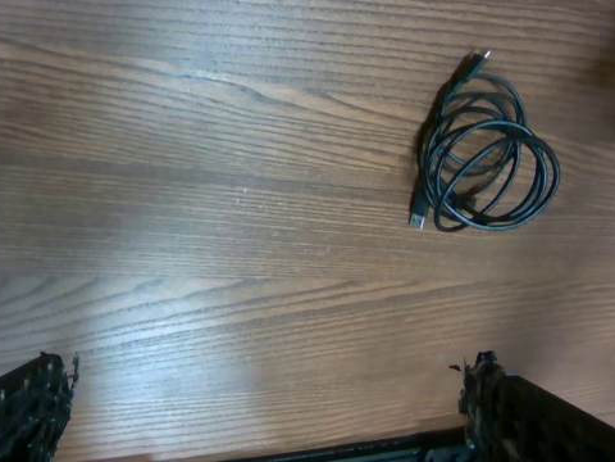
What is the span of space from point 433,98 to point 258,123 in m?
0.160

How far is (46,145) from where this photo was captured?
0.884 ft

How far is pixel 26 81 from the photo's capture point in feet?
0.832

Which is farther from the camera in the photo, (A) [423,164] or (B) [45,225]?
(A) [423,164]

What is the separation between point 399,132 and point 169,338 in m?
0.267

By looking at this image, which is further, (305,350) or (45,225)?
(305,350)

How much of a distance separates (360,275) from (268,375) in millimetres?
132

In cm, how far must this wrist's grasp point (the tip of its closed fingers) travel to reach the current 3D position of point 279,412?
36.5

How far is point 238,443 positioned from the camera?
0.419m

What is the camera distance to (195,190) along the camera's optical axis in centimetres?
31.9

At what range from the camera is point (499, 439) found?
8.8 cm

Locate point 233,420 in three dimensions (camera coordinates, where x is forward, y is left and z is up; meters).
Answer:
(0.408, 0.073, -0.188)

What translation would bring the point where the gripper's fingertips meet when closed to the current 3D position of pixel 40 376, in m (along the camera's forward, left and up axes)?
(-0.014, 0.046, 0.004)

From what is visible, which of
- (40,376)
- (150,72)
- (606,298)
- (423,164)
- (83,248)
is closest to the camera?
(40,376)

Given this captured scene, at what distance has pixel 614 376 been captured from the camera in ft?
2.086

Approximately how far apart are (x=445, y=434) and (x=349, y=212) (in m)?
0.338

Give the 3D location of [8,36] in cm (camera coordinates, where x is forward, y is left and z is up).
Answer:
(24.3, 18.6, 12.1)

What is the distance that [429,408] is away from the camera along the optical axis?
510mm

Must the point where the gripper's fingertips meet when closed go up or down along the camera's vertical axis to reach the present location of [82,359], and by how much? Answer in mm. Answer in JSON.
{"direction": "down", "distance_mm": 73}

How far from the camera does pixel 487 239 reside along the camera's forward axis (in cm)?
45.2

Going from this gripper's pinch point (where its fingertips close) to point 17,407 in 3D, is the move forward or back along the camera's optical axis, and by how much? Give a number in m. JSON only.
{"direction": "back", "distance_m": 0.021}

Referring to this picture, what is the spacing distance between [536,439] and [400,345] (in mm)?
394

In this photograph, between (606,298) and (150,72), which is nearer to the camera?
(150,72)

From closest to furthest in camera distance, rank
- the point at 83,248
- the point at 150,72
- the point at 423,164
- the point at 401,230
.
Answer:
the point at 150,72 → the point at 83,248 → the point at 423,164 → the point at 401,230

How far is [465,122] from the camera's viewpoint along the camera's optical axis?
1.290 ft

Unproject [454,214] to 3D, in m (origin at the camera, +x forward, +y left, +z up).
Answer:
(0.381, -0.129, 0.014)

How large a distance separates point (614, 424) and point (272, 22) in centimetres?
77.6
